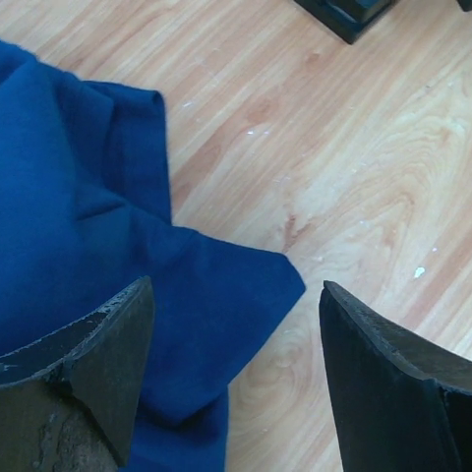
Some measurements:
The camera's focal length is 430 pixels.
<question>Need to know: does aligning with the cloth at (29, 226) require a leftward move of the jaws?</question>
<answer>yes</answer>
